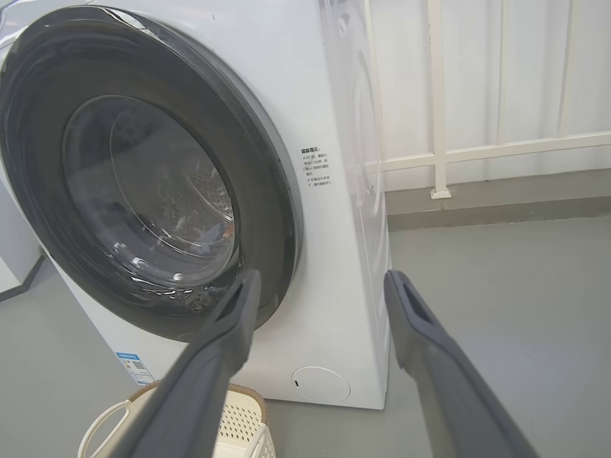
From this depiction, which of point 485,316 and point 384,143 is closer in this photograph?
point 485,316

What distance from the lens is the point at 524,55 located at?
908mm

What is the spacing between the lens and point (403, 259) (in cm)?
97.5

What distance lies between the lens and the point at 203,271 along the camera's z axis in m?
0.512

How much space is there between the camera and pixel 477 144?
1055mm

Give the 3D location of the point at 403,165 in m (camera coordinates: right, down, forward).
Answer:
(0.349, -0.225, 1.096)

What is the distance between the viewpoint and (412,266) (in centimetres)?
93.5

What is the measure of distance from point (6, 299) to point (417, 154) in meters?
1.870

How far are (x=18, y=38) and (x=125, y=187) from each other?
0.772ft

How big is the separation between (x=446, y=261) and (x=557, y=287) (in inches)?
10.92

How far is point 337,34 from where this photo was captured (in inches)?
13.10

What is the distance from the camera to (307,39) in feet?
0.986

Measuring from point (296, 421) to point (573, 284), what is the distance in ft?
2.366

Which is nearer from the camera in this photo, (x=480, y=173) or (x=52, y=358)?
(x=52, y=358)

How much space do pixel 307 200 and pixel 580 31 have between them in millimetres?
1077

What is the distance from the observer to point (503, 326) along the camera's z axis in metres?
0.658

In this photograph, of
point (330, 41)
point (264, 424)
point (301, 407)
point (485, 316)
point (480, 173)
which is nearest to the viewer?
point (330, 41)

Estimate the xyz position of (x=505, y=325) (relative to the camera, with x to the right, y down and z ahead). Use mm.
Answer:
(436, 211, 660)

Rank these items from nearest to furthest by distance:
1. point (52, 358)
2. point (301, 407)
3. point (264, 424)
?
point (264, 424) → point (301, 407) → point (52, 358)

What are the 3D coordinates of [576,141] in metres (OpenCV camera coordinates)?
(0.889, -0.287, 0.965)

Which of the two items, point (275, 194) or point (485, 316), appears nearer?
point (275, 194)

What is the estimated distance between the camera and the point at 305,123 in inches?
13.30

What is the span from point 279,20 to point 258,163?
14.0cm
